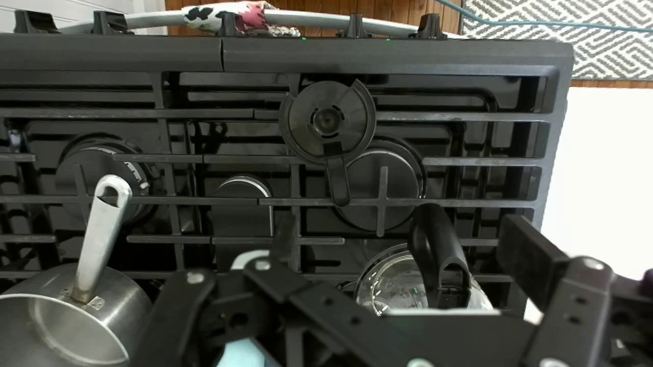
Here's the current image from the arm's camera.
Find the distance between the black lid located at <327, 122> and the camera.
Somewhere near 399 mm.

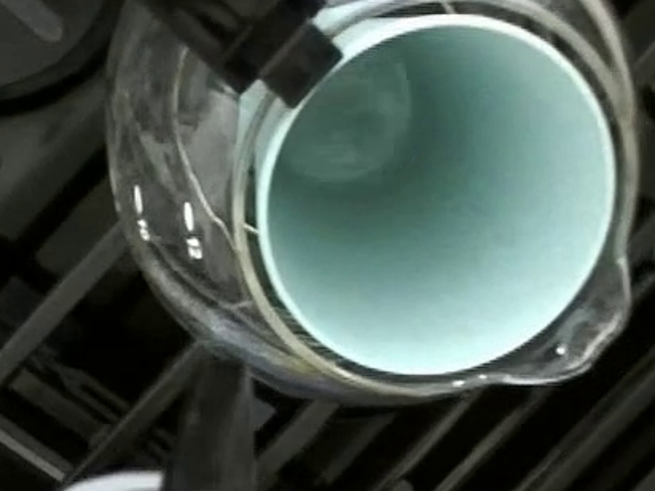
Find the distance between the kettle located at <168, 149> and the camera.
Somewhere near 313 mm.

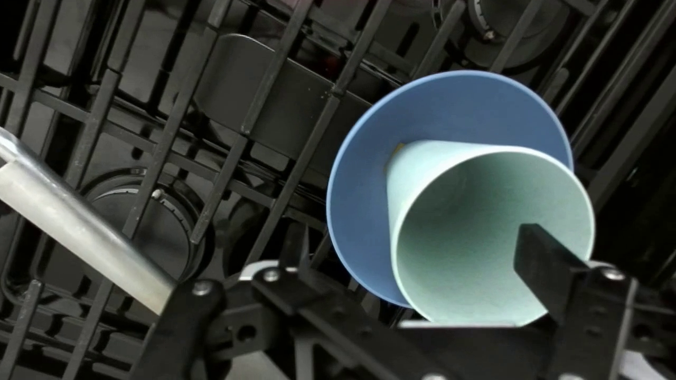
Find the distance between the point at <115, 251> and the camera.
Somewhere near 220 mm.

